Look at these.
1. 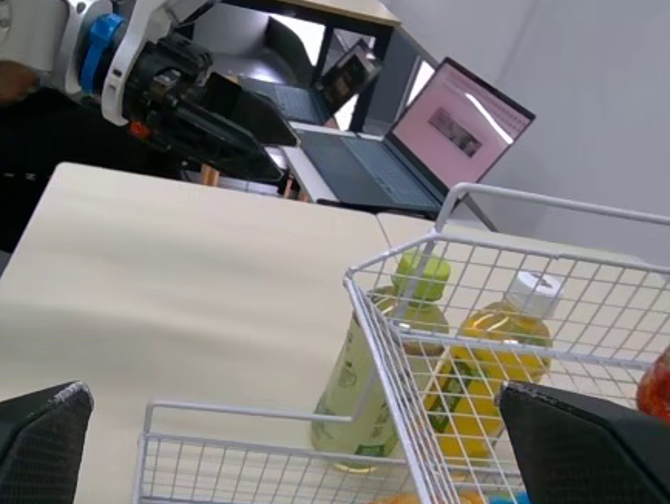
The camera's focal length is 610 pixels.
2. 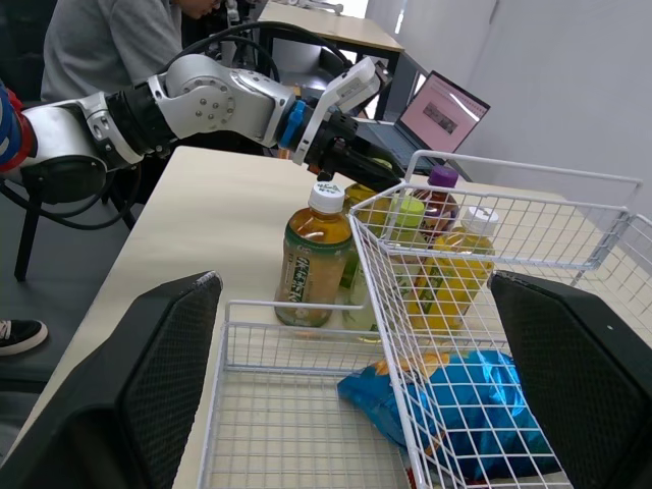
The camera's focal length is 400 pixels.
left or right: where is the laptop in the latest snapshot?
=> right
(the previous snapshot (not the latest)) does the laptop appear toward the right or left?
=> right
